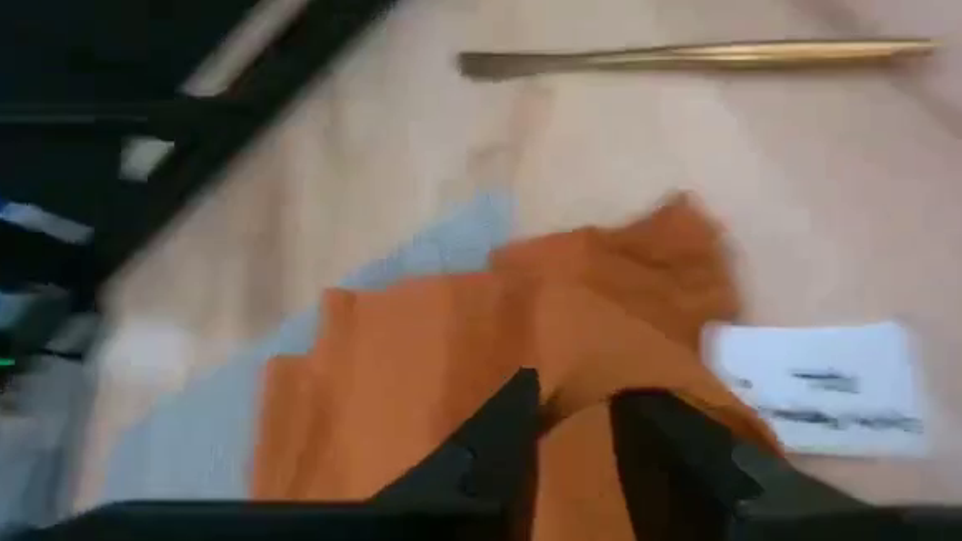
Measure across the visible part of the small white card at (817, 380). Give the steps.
Physical span: about 3.5 cm
Edge pixels: (817, 327), (817, 453)
Span in the image = 453 - 327 = 126 px
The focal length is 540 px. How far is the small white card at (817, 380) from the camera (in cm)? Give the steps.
Distance from the camera = focal length * physical span / span in the image = 540 * 3.5 / 126 = 15.0 cm
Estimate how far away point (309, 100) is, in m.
0.386
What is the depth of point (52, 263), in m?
0.467
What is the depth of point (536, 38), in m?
0.265
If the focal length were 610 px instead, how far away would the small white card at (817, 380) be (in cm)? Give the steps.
Distance from the camera = focal length * physical span / span in the image = 610 * 3.5 / 126 = 16.9 cm
